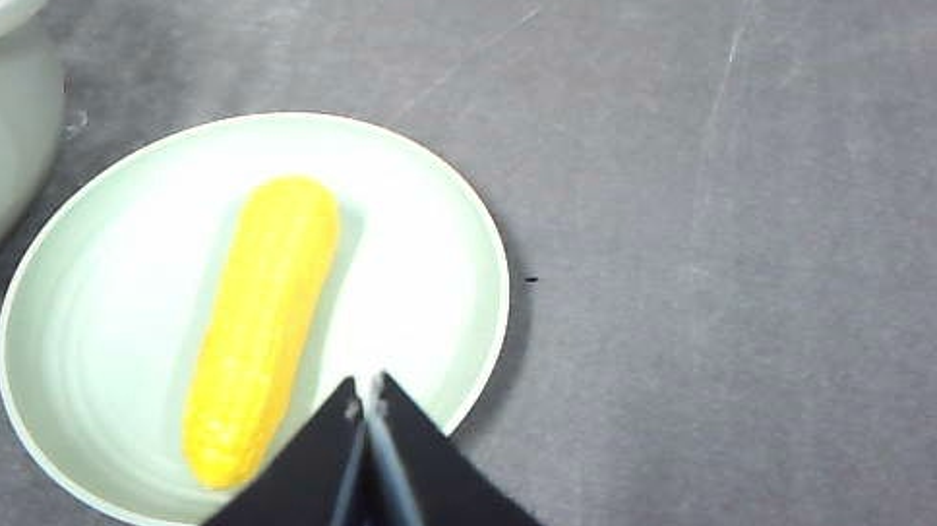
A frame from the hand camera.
Would turning the camera left swing it away from or toward the corn?
a) toward b) away from
Answer: a)
To hold on to the plate located at (109, 298) for as long as possible while panning, which way should the camera go, left or right?
a) left b) right
Answer: a)
